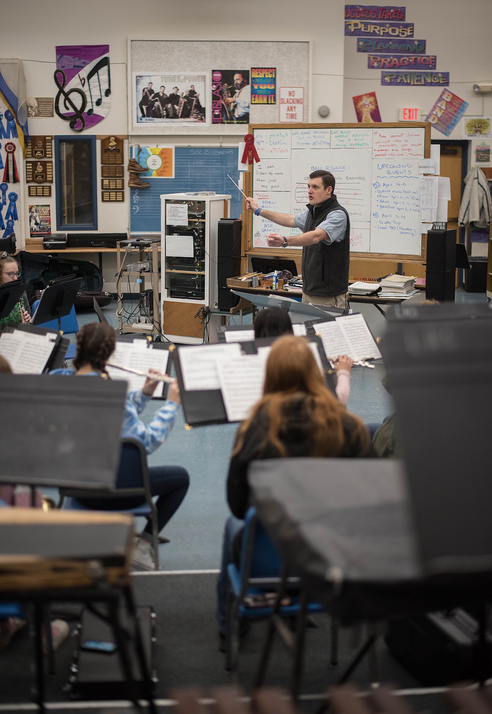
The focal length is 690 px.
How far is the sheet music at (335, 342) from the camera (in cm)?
363.7
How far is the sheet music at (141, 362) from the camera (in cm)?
338.7
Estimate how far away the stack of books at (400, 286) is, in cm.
606.8
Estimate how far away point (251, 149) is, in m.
6.83
